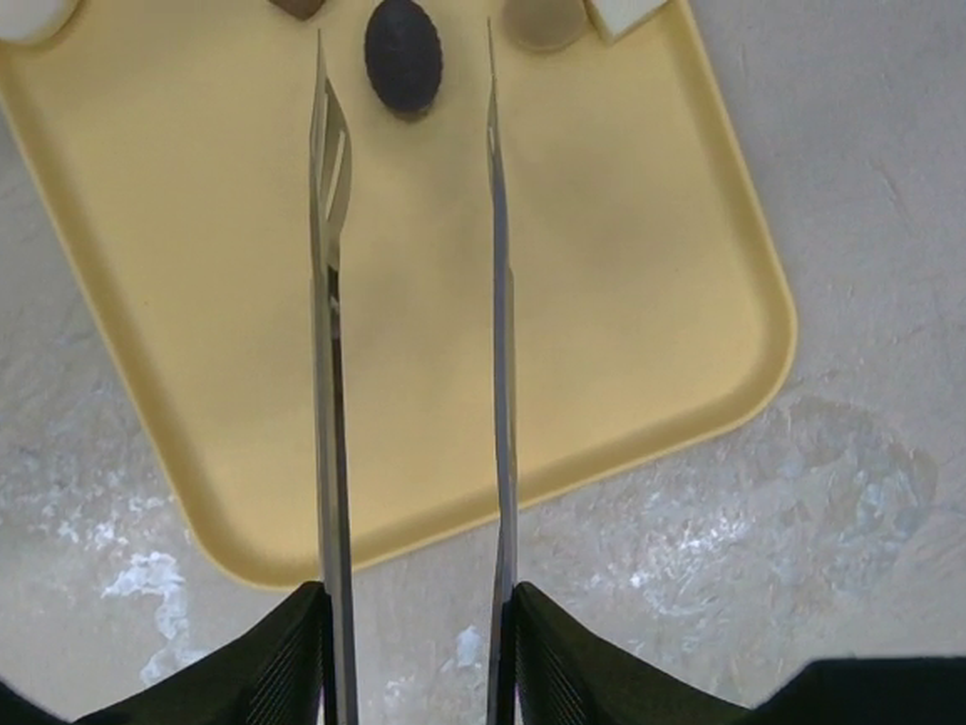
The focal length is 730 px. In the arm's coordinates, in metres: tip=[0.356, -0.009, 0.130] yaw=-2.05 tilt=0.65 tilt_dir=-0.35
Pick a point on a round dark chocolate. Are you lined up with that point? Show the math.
Round dark chocolate: at (405, 79)
Where the gripper would land, going straight down: (452, 480)
Error right in the image ~ -0.014 m
Error up in the image ~ 0.133 m
Image right, in the arm's axes = (cos(yaw), sin(yaw)) = (cos(-2.05), sin(-2.05)) = (-0.461, -0.887)
Image up, in the arm's axes = (-sin(yaw), cos(yaw)) = (0.887, -0.461)
Move = error right * image right + error up * image up = -0.014 * (-0.461, -0.887) + 0.133 * (0.887, -0.461) = (0.124, -0.049) m
Goal = tip + move = (0.356, -0.009) + (0.124, -0.049) = (0.480, -0.058) m
Length of the move = sqrt(0.124**2 + (-0.049)**2) = 0.133 m
Lined up (within 0.02 m)? 0.133 >= 0.02, so no
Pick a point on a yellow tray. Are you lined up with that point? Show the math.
Yellow tray: at (154, 104)
Where the gripper would land, going straight down: (452, 480)
Error right in the image ~ -0.103 m
Error up in the image ~ 0.133 m
Image right, in the arm's axes = (cos(yaw), sin(yaw)) = (cos(-2.05), sin(-2.05)) = (-0.461, -0.887)
Image up, in the arm's axes = (-sin(yaw), cos(yaw)) = (0.887, -0.461)
Move = error right * image right + error up * image up = -0.103 * (-0.461, -0.887) + 0.133 * (0.887, -0.461) = (0.165, 0.030) m
Goal = tip + move = (0.356, -0.009) + (0.165, 0.030) = (0.521, 0.021) m
Length of the move = sqrt(0.165**2 + 0.030**2) = 0.168 m
Lined up (within 0.02 m)? 0.168 >= 0.02, so no
